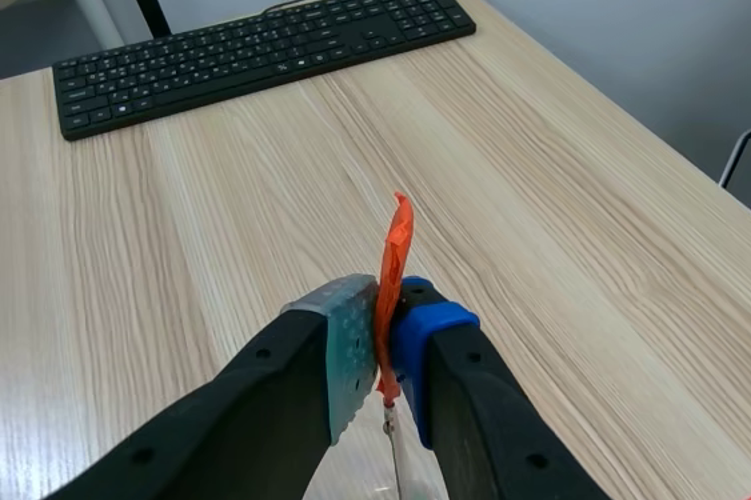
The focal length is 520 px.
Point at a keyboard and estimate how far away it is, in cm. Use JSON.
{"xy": [116, 88], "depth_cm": 49.5}
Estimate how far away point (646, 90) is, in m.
0.713
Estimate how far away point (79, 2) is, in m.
0.791
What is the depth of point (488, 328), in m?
0.344
